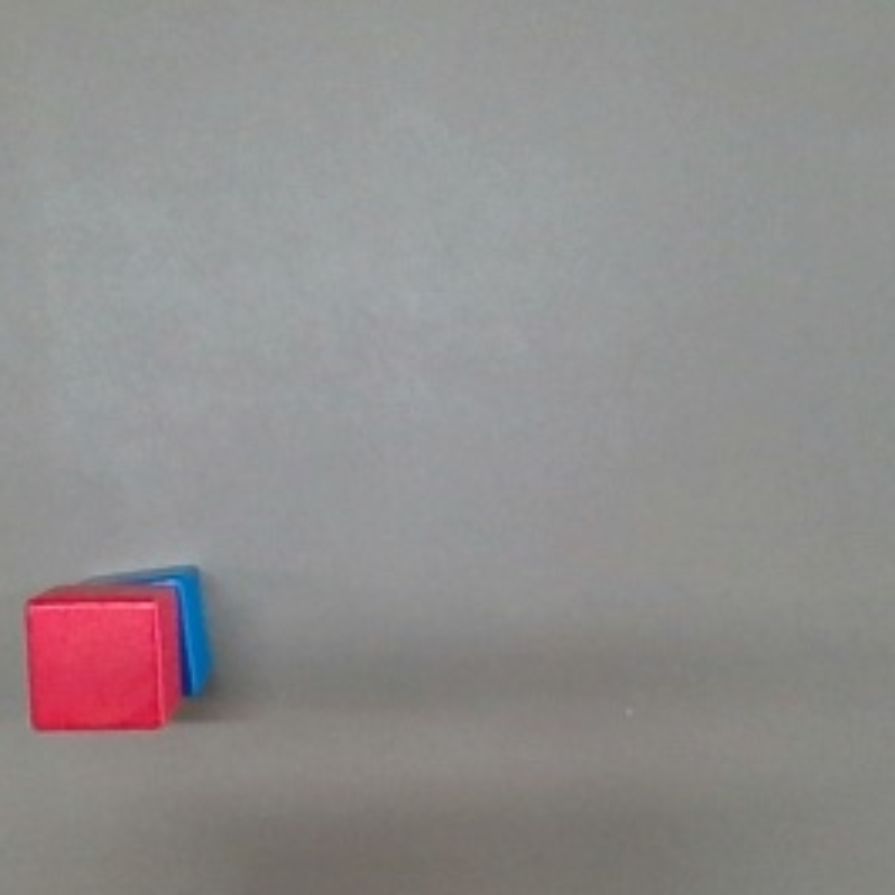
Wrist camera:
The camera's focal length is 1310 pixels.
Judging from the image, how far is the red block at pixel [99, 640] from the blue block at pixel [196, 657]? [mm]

75

